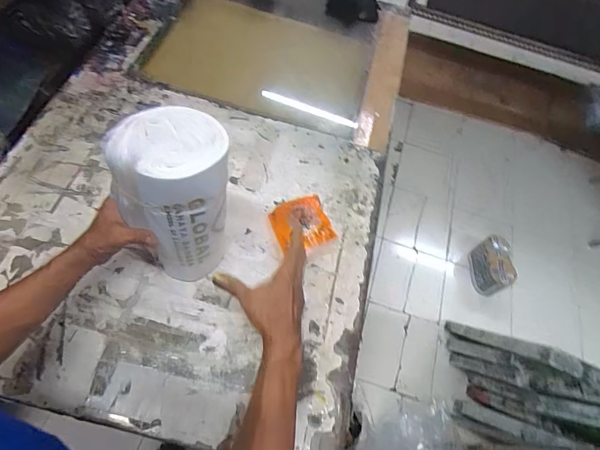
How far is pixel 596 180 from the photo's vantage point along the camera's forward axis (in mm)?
1889

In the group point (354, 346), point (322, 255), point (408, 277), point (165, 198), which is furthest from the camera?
point (408, 277)

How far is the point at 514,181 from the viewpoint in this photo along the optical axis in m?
1.92

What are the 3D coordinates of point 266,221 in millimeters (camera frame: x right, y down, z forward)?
(-64, -6, 723)

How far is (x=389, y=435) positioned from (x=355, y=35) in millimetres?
1195

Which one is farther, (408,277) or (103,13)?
(408,277)

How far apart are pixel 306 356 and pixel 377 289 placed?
1.00 m

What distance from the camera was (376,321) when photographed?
4.978 feet

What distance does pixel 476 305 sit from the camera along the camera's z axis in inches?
64.08

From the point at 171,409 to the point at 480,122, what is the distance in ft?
7.08

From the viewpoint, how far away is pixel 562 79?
2263 mm

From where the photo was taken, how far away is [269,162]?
0.79 meters

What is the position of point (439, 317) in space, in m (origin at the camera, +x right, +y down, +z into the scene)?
(0.565, 0.376, 1.537)

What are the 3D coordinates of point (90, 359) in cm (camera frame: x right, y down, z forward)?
(-31.1, 20.1, 56.2)

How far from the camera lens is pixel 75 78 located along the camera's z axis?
31.04 inches

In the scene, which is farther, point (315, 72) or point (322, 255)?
point (315, 72)

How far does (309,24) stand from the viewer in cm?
108.8

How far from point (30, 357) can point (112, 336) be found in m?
0.11

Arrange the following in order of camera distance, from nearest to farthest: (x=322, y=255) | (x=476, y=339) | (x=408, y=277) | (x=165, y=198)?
(x=165, y=198) → (x=322, y=255) → (x=476, y=339) → (x=408, y=277)

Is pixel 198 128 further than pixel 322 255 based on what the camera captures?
No

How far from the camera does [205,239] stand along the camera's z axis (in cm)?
55.4

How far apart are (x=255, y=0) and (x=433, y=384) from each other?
1425 millimetres

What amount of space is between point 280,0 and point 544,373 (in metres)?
1.23
